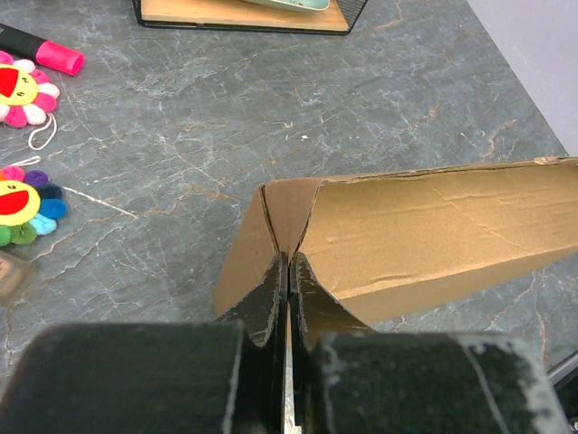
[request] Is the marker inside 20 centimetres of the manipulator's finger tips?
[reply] no
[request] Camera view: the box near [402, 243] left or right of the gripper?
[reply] right
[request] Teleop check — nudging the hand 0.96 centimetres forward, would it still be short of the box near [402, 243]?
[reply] yes
